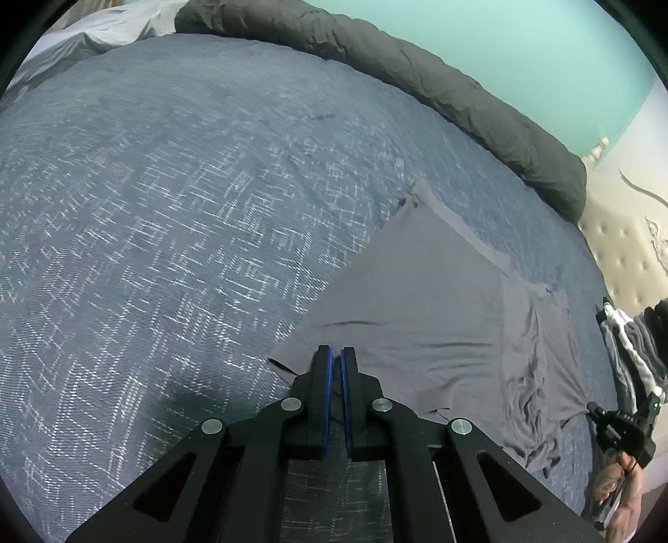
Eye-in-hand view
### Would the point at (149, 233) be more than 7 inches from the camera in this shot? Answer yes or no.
no

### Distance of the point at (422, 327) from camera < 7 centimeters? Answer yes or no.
no

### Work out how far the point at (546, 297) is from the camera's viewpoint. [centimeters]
Roughly 30.1 centimeters.

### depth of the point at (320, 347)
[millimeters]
It's about 118 millimeters away.

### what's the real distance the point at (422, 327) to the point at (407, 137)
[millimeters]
About 341 millimeters apart.

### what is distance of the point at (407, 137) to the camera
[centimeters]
Depth: 36.2 centimeters.

